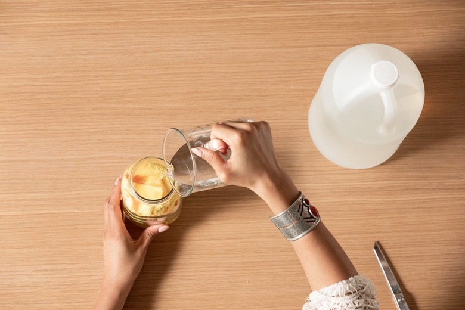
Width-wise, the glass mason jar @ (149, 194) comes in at 10.2 cm.
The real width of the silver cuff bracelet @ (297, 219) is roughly 4.6 cm.
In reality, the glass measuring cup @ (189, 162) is 10.8 cm wide.
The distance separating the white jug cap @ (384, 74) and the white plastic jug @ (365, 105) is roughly 6.0 cm.
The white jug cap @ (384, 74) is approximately 3.8 cm in width.
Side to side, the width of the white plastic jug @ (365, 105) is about 15.1 cm.
